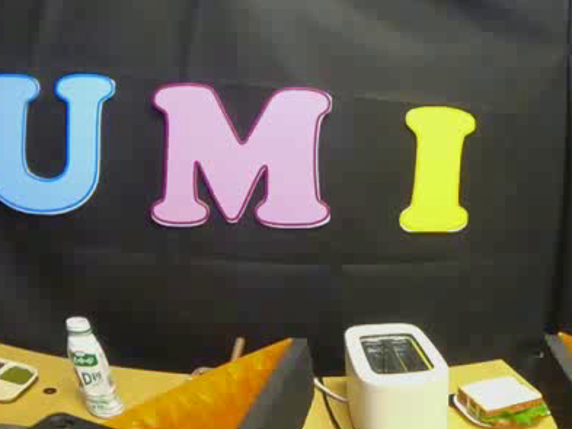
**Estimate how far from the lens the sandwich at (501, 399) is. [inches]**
Around 24.3 in.

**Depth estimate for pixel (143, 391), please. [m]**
Around 0.803 m.

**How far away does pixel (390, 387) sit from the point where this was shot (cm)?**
Around 56.3 cm.

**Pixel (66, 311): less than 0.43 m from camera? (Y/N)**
N.

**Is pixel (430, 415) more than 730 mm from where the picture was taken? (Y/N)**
N.

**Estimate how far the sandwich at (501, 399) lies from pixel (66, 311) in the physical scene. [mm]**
Around 917 mm.

